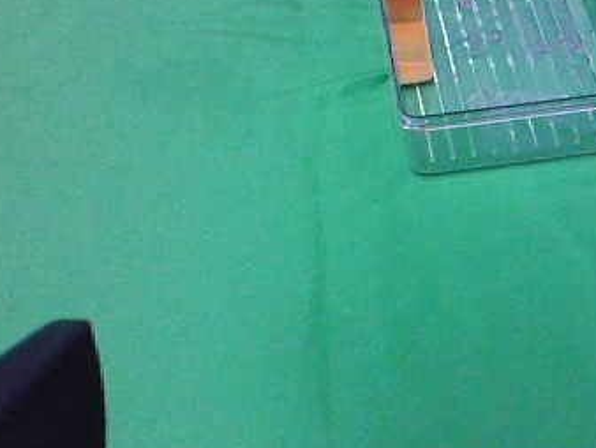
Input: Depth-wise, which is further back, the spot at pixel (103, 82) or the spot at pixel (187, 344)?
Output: spot at pixel (103, 82)
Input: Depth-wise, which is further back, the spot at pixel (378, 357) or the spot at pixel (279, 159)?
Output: spot at pixel (279, 159)
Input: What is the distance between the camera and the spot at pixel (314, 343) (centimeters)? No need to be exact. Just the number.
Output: 40
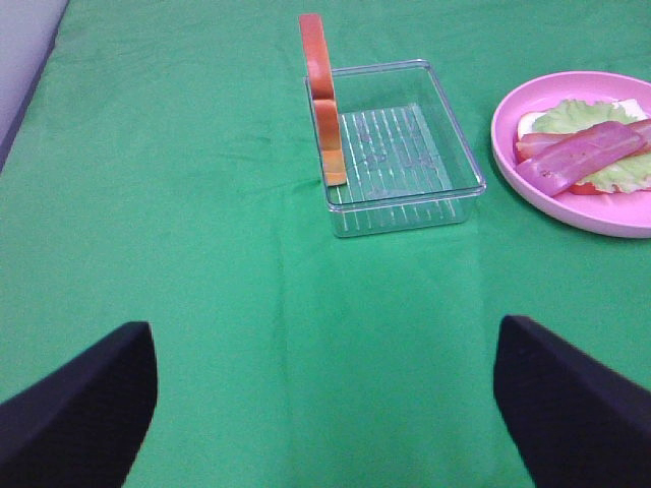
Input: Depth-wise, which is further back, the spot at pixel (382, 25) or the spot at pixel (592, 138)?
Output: spot at pixel (382, 25)
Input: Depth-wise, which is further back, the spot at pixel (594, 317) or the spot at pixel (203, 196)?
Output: spot at pixel (203, 196)
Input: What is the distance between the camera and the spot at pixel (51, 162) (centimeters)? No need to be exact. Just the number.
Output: 53
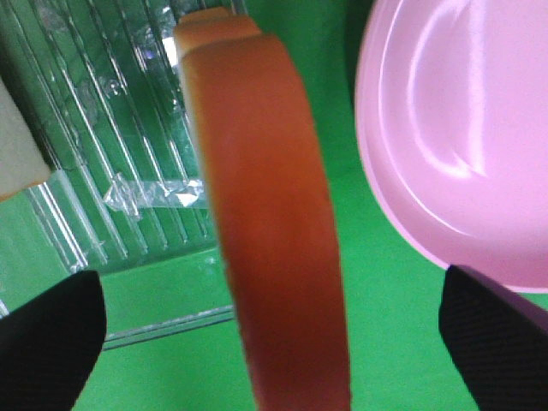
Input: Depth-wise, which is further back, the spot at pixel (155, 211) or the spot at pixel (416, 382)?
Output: spot at pixel (416, 382)
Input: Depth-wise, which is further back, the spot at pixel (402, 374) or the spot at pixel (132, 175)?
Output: spot at pixel (402, 374)
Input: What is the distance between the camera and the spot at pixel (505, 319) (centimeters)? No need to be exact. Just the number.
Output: 9
